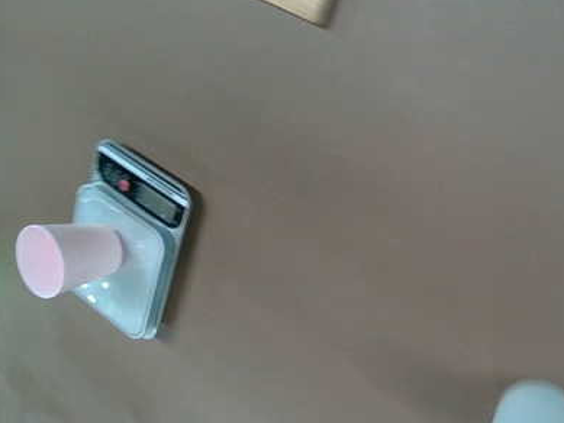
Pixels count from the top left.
Where would you grab the scale at (131, 194), its right or left side, to pull it out toward the nearest side edge of the image?
Answer:
left
Scanning this image left to right, as in English, would you reach the cup after or before the centre?
Answer:
before
